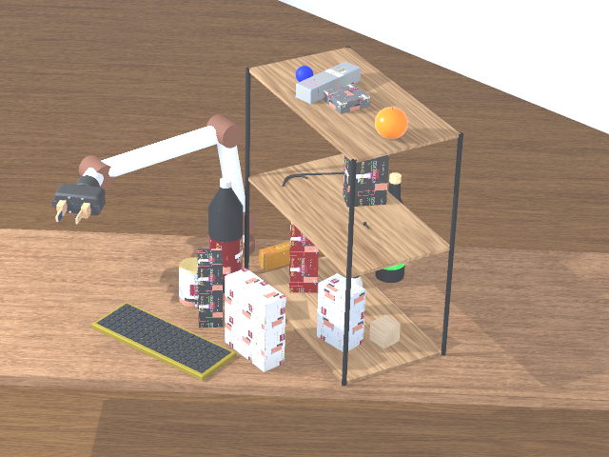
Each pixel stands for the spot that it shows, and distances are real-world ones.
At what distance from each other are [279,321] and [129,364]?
15.07 inches

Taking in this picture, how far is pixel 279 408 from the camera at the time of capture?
5.492m

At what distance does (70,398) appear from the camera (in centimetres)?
551.4

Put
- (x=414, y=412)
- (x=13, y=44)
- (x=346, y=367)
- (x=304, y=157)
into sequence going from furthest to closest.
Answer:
(x=13, y=44) → (x=304, y=157) → (x=414, y=412) → (x=346, y=367)

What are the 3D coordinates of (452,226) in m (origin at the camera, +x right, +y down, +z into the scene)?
(0.347, -0.006, 4.045)

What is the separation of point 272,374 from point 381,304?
16.07 inches

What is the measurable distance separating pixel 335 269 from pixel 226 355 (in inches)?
19.24

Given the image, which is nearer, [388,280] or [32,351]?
[32,351]

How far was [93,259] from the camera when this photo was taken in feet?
15.015

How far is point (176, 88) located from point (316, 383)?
11.458 ft

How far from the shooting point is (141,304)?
14.432 feet

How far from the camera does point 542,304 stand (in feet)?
14.576

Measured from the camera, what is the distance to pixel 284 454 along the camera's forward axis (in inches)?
208.46

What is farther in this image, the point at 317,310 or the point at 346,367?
the point at 317,310

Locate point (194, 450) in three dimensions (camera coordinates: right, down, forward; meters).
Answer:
(-0.338, 0.683, 5.300)

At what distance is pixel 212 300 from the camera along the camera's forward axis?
4.274 meters

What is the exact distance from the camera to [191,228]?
21.088ft
